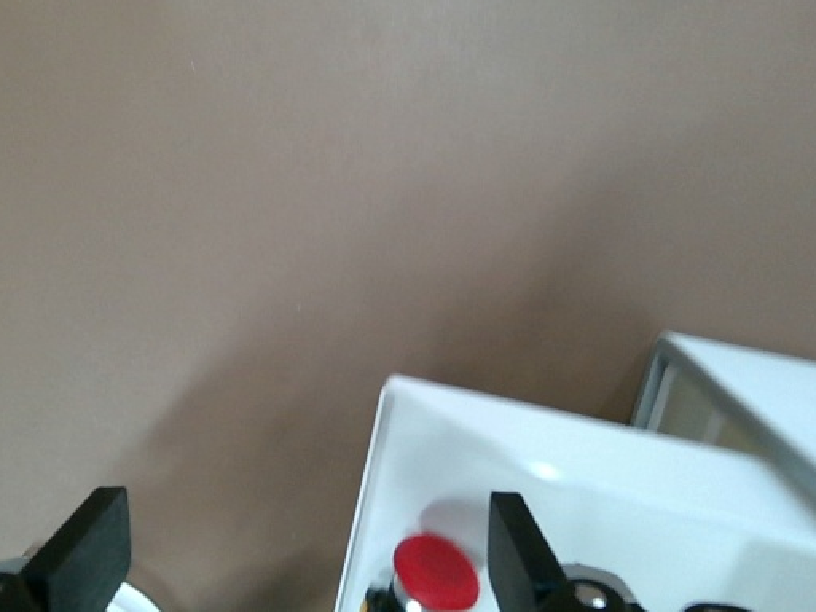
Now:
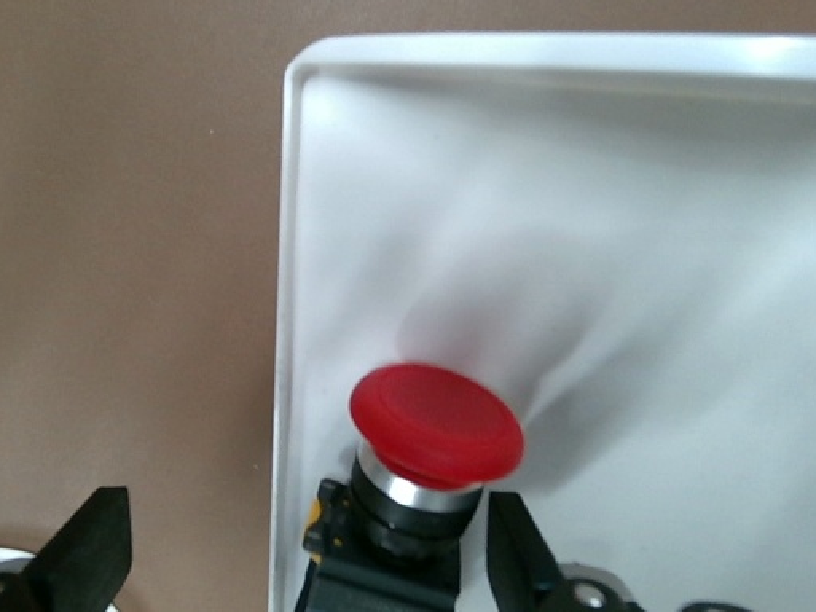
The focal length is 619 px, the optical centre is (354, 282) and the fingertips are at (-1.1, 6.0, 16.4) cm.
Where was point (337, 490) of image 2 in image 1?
[376, 595]
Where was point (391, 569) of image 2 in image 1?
out of view
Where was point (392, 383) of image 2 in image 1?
[416, 546]
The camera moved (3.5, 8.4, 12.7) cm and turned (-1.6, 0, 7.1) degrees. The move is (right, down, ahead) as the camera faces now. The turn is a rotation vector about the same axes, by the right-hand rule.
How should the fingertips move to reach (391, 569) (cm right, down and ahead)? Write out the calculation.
Match in image 1: out of view, so can't triangulate
Estimated depth ≈ 14.5 cm
Right of the camera = (x − centre x) × depth / focal length = (391 − 354) × 14.5 / 619 = 0.9 cm
Down from the camera = (y − centre y) × depth / focal length = (569 − 282) × 14.5 / 619 = 6.7 cm
From the fingertips = (right, down, depth) − fingertips = (0.9, 6.7, 14.5) − (-1.1, 6.0, 16.4) = (2.0, 0.7, -1.9) cm
If I closed now, would that point be between the fingertips? yes
